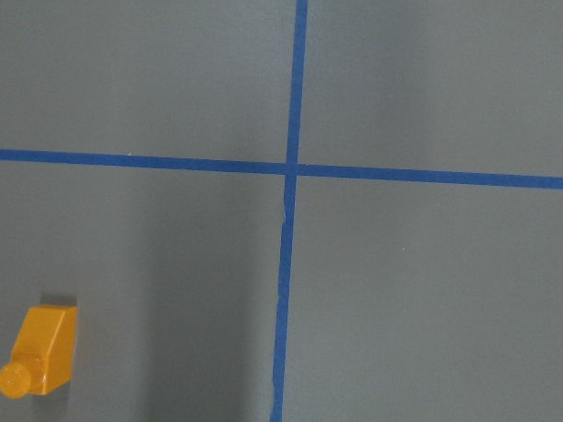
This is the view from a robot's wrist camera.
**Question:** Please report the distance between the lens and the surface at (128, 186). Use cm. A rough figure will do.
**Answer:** Approximately 37 cm.

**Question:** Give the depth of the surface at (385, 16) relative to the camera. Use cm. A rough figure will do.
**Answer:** That's 37 cm.

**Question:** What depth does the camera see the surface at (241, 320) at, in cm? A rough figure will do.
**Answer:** Depth: 36 cm.

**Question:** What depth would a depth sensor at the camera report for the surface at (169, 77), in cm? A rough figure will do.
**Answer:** I'd say 37 cm.

